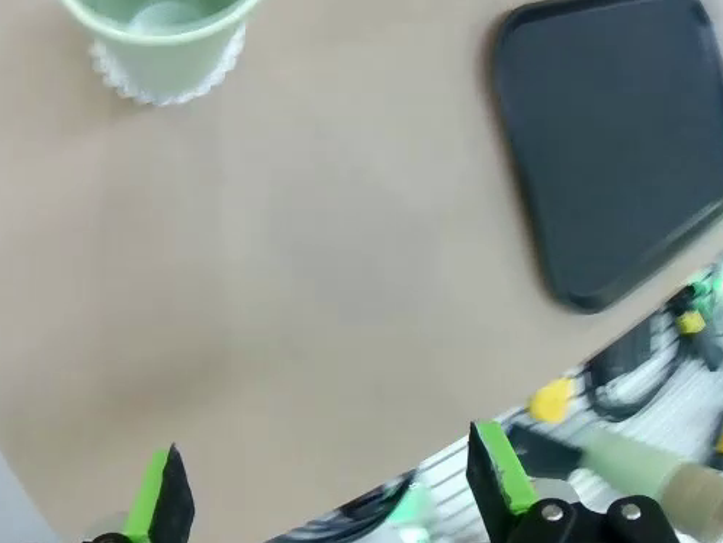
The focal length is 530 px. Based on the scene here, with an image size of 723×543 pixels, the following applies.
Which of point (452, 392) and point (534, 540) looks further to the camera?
point (452, 392)

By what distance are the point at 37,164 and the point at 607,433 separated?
73.4 centimetres

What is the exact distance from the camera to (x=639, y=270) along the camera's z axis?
1.510ft

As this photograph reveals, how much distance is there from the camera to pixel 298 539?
1.526ft

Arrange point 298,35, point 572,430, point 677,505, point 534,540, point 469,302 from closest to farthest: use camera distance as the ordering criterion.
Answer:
point 534,540 < point 298,35 < point 469,302 < point 677,505 < point 572,430

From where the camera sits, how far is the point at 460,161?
1.195 ft

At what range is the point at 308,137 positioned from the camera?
318 mm

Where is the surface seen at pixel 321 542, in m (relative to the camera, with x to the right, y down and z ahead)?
(-0.036, 0.266, 0.471)

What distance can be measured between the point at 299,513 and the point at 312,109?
0.915 feet

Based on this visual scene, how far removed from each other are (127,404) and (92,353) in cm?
3.9

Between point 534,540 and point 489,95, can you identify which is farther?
point 489,95

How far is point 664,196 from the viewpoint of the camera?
0.47m

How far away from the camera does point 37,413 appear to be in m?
0.27

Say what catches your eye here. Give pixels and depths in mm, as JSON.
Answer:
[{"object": "table", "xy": [308, 272], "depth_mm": 331}]

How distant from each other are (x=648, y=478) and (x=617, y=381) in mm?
162

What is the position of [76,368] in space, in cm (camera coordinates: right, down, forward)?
(-16.9, 5.8, 27.8)

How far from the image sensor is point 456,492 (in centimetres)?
60.3

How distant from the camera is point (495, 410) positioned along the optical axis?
41.3 cm
